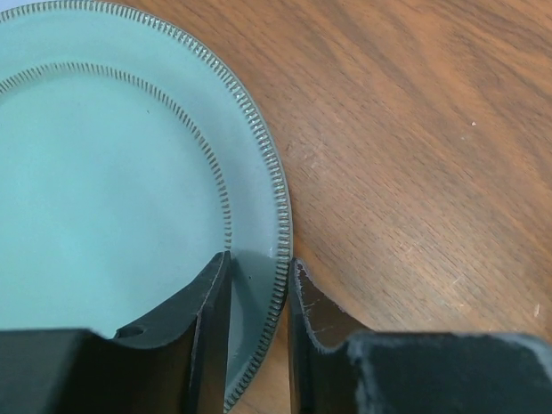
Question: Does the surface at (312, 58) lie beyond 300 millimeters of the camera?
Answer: No.

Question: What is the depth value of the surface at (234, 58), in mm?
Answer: Approx. 194 millimeters.

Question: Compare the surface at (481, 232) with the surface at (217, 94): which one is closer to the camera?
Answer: The surface at (217, 94).

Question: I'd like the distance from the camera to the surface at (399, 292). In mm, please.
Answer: Approx. 179 millimeters.

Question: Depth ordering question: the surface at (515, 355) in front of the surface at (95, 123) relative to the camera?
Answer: Yes.

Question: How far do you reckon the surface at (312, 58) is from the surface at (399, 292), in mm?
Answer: Approx. 133 millimeters.

